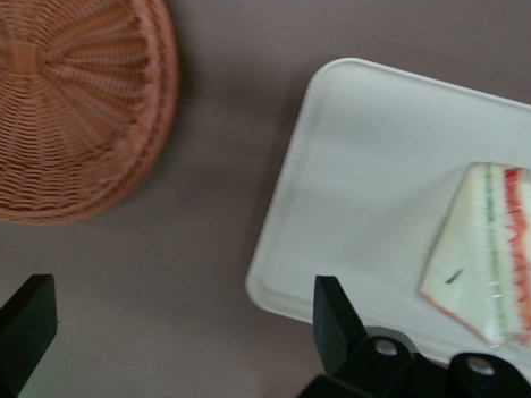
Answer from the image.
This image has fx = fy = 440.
Please say if the sandwich at (490, 248) is on the left or right of the tool. -> right
What translation, sideways and vertical only, points the jaws at the basket at (14, 44)? [centimeters] -> 17.3 centimetres left and 9.9 centimetres up
how far ahead along the gripper direction is the sandwich at (490, 248)
[centimeters] -> approximately 21.2 centimetres
The gripper tips — how far from the tray at (365, 169)? [centimeters] -> approximately 27.6 centimetres
